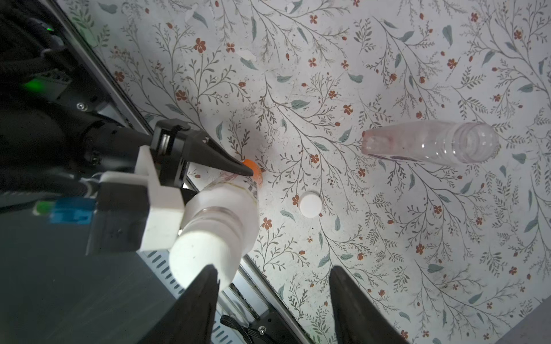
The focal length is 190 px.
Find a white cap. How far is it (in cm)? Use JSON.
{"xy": [310, 205], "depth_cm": 32.2}
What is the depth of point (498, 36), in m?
0.34
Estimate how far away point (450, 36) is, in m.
0.33
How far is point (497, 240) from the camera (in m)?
0.37
